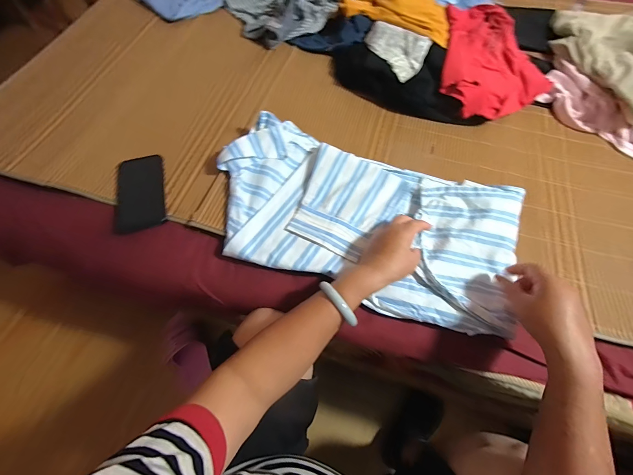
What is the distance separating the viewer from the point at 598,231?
0.527 m

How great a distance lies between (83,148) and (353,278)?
1.936 feet

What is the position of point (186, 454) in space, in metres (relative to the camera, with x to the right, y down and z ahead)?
(-0.112, 0.187, 0.253)

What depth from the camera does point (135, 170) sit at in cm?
54.8

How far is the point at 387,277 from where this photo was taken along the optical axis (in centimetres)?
40.5

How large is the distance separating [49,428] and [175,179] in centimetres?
78.2

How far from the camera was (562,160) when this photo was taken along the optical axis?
1.998 feet

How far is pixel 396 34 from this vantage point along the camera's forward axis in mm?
635

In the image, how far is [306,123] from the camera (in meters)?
0.633

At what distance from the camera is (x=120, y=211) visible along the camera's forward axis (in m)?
0.515

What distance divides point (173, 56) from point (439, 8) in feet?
2.040

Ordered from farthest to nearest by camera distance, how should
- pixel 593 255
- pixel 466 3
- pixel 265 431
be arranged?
pixel 466 3, pixel 593 255, pixel 265 431

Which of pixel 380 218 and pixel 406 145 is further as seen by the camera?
pixel 406 145

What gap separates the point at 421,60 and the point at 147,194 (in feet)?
1.984

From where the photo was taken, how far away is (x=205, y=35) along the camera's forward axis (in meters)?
0.742

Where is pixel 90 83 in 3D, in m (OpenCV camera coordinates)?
(-0.508, -0.347, 0.657)

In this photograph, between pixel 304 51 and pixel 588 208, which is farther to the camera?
pixel 304 51

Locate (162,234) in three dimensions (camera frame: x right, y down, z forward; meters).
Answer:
(-0.262, -0.005, 0.495)

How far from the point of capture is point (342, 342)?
56.2 cm

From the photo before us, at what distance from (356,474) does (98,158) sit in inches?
35.59

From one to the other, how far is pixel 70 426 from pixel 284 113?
0.974m

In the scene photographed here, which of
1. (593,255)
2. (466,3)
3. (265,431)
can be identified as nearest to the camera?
(265,431)

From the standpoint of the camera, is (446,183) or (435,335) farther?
(446,183)
